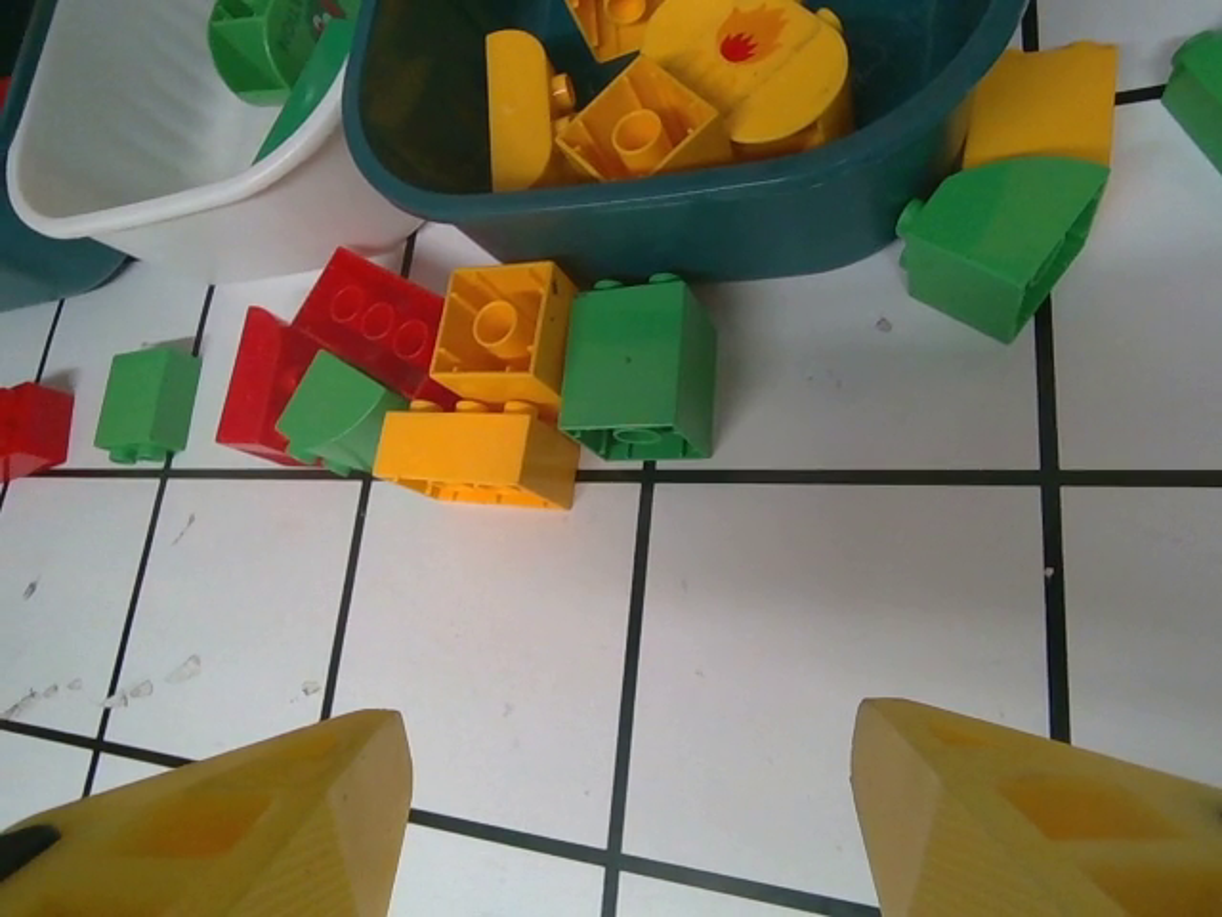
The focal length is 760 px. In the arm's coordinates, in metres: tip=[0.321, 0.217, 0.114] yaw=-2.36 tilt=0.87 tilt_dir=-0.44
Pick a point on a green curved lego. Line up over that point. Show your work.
Green curved lego: pixel (1005, 232)
Where the gripper would land: (785, 738)
Error right in the image ≈ 0.064 m
Error up in the image ≈ 0.103 m
Image right, in the arm's axes = (cos(yaw), sin(yaw)) = (cos(-2.36), sin(-2.36)) = (-0.710, -0.704)
Image up, in the arm's axes = (-sin(yaw), cos(yaw)) = (0.704, -0.710)
Move = error right · image right + error up · image up = 0.064 · (-0.710, -0.704) + 0.103 · (0.704, -0.710) = (0.027, -0.118) m
New position = tip + move = (0.321, 0.217) + (0.027, -0.118) = (0.348, 0.099) m
Length of the move = √(0.027² + (-0.118)²) = 0.121 m
Lined up before moving (within 0.02 m)? 0.121 ≥ 0.02, so no
